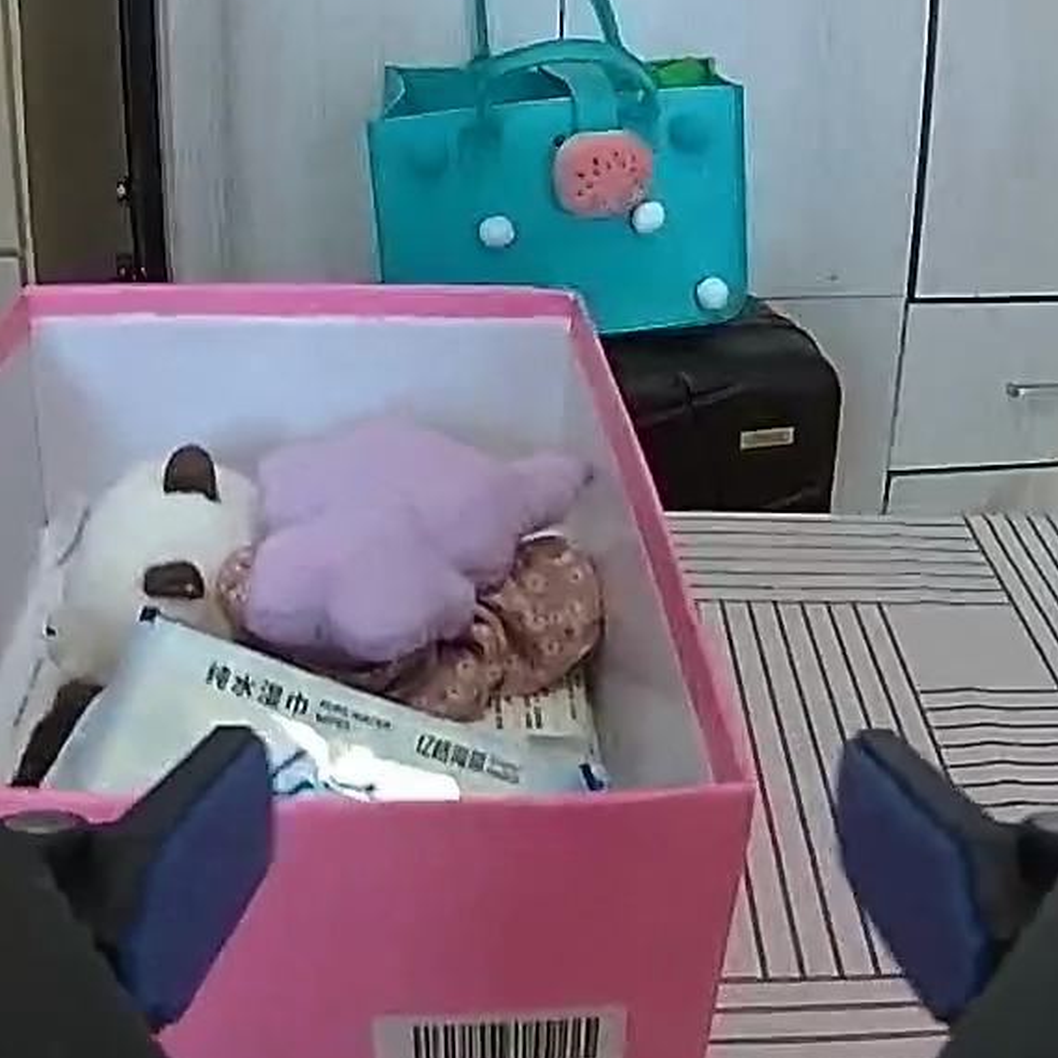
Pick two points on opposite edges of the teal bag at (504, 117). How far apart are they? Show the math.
Real span ≈ 28.8 cm
Edges: (374, 120), (742, 112)
Span in pixels = √((742 - 374)² + (120 - 112)²) = 368 px
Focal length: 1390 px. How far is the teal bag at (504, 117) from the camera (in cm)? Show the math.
Depth = focal length · real span / span in pixels = 1390 · 28.8 / 368 = 108.8 cm
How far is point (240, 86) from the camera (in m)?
1.180
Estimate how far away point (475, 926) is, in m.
0.242
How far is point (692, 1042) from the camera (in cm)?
26.3
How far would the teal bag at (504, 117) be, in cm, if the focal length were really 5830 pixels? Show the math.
Depth = focal length · real span / span in pixels = 5830 · 28.8 / 368 = 456.3 cm
